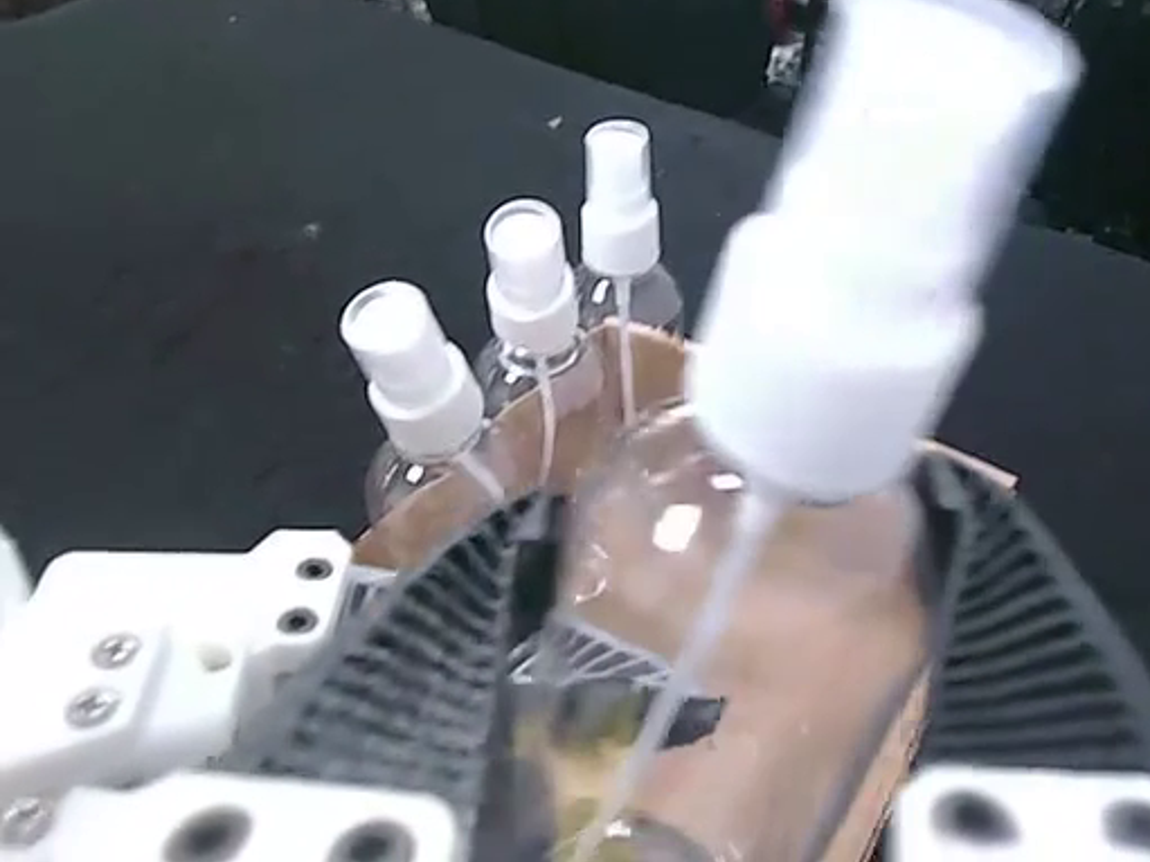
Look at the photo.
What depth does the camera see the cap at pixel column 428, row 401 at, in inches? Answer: 8.5
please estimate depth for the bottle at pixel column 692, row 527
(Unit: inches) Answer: 4.1
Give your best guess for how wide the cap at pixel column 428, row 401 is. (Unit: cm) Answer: 2.0
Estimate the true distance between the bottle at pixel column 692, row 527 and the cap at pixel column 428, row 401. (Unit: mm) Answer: 127
